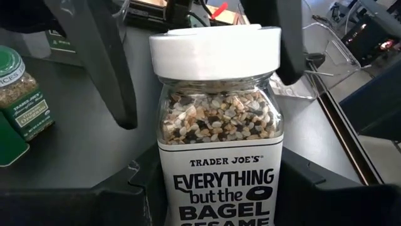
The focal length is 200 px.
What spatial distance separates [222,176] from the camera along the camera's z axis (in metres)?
0.072

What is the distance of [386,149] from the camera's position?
184.7 cm

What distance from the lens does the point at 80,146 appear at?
0.866 feet

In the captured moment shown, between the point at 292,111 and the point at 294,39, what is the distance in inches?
15.67

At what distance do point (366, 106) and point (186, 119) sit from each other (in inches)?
68.72

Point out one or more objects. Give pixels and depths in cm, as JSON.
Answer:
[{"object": "white lid", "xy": [214, 53], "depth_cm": 5.9}]

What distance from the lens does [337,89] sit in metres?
2.209

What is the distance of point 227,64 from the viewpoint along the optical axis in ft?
0.196

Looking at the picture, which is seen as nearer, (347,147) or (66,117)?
(66,117)

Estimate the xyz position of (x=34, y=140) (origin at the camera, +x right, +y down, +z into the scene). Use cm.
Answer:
(-20.6, 3.6, 25.2)

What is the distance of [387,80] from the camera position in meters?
1.191

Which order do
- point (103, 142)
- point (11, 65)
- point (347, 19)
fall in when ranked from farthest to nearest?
point (347, 19) → point (103, 142) → point (11, 65)

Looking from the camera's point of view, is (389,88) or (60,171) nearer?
(60,171)

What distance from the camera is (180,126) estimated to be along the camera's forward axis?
6.8 centimetres

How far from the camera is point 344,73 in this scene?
41.0 centimetres

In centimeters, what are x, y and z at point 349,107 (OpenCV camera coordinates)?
(102.0, -2.6, 137.3)

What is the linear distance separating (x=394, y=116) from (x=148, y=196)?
6.906 feet

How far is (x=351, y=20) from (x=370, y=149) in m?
2.351
